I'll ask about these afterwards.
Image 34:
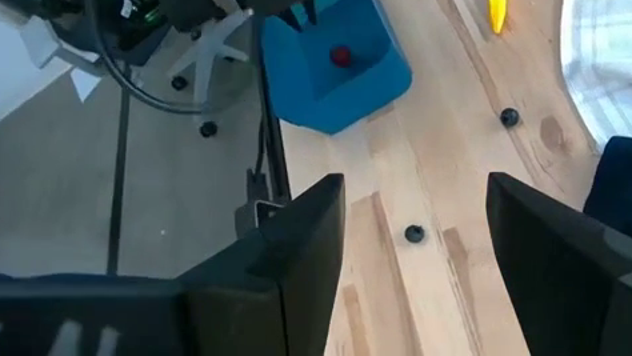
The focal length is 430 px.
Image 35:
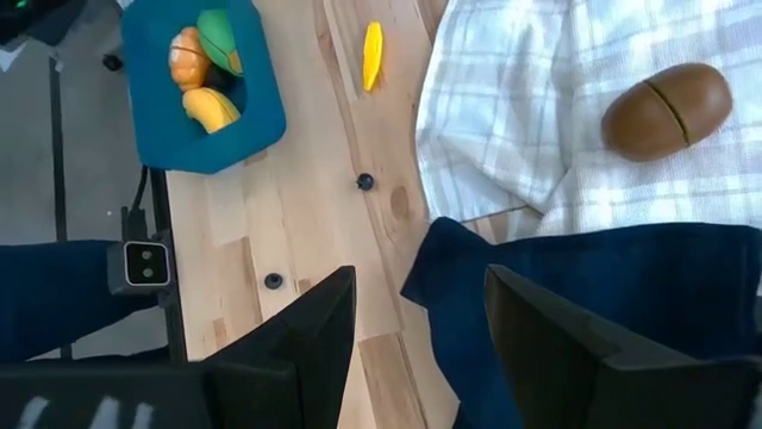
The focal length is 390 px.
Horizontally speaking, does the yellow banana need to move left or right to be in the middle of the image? right
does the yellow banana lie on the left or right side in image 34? right
